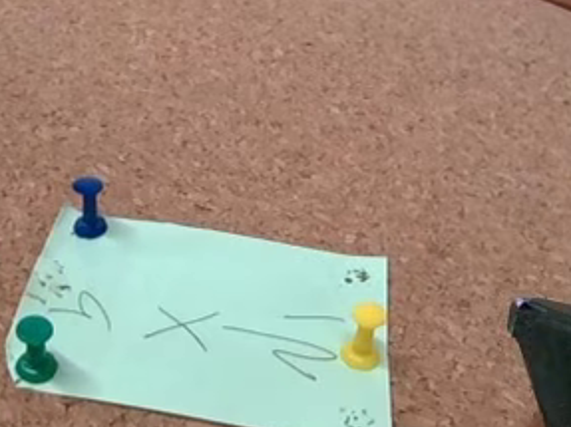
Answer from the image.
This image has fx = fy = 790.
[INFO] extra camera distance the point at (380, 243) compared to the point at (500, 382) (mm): 25
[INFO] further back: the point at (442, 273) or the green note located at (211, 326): point at (442, 273)
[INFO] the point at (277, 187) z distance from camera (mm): 196
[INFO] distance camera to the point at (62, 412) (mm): 137
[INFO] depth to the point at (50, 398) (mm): 139
